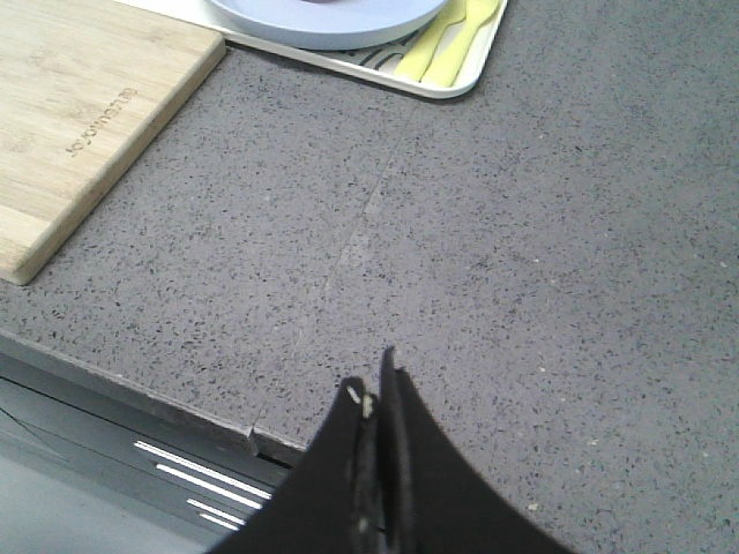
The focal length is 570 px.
Is distance camera to pixel (601, 285) smaller than 20 in? Return a boolean.

True

How far is pixel (490, 221) from where the picture was taken in inches? No need to be exact.

15 in

How far from the camera would you say pixel (217, 73) is in inches? No need to be exact.

17 in

How far apart, point to point, are pixel (613, 269) and pixel (490, 221) in inches? No need to be exact.

3 in

Need depth of pixel (621, 232) from the camera. In inches, please. No need to be exact.

15 in

Could you check which is nearer to the camera, pixel (342, 536) or pixel (613, 269)?

Pixel (342, 536)

I want to know how far pixel (441, 375) is from pixel (621, 232). In inches, please. No need to be exact.

6 in

